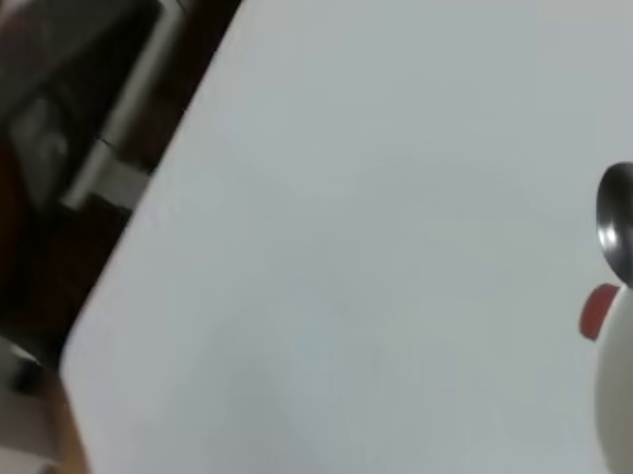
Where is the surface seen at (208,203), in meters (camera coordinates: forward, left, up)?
(0.720, 0.068, 0.021)

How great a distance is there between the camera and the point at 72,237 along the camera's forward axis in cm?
173.7

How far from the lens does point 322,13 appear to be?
26.63 inches

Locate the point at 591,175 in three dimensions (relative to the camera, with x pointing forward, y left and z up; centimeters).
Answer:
(41.7, -10.3, 2.3)

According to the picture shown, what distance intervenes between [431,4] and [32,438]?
8.370ft

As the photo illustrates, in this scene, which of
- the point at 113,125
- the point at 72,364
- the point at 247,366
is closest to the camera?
the point at 247,366

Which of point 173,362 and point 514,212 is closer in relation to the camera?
point 514,212

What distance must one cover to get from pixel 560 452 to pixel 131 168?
37.52 inches

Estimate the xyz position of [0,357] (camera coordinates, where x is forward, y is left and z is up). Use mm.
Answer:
(3048, 832, -323)

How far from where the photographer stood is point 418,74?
0.555 m

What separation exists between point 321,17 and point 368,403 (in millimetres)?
279

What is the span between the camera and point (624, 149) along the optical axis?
1.332 ft

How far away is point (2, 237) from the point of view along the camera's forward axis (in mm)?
1666

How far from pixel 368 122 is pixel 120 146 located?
714mm

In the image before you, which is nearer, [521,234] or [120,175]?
[521,234]

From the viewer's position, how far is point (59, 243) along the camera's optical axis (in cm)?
173.8

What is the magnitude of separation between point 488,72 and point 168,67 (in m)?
0.782

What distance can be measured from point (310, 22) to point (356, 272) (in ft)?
0.690

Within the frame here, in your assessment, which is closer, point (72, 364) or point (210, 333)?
point (210, 333)

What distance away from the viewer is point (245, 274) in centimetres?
63.6

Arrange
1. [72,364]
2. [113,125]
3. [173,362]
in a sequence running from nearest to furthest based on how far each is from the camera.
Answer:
[173,362]
[72,364]
[113,125]

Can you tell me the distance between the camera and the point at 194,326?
0.671 m

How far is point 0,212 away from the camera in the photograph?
5.363 ft
